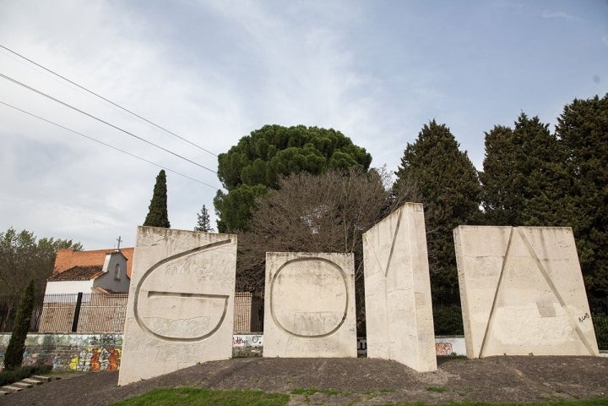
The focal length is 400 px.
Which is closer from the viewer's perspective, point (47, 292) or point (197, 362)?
point (197, 362)

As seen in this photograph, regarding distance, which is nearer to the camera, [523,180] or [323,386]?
[323,386]

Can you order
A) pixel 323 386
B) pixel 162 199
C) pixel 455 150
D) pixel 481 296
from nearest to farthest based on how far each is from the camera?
pixel 323 386 → pixel 481 296 → pixel 455 150 → pixel 162 199

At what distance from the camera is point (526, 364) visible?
9.48 meters

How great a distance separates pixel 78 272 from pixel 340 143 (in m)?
20.7

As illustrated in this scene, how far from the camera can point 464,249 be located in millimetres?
11438

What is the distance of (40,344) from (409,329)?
16155mm

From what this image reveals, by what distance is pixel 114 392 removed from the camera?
1002 cm

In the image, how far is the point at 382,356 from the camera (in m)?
11.2

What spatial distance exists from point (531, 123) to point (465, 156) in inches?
154

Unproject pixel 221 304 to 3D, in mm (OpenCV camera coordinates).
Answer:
(-2472, 3029, 11930)

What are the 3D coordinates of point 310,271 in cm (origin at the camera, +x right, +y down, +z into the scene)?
(20, 218, 1273)

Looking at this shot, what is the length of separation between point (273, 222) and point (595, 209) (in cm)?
1508

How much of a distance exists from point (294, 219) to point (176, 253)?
8539 mm

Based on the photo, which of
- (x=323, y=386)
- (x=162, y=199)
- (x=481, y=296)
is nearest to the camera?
(x=323, y=386)

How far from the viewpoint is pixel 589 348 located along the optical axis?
11.1m

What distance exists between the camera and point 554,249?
11.9 metres

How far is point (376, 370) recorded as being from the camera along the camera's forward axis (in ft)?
31.4

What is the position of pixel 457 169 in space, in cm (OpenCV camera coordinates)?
(859, -187, 2228)

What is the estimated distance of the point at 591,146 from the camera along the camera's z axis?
1936 cm

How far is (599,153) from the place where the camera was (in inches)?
744

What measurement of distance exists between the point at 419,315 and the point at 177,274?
688cm

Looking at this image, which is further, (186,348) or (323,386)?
(186,348)
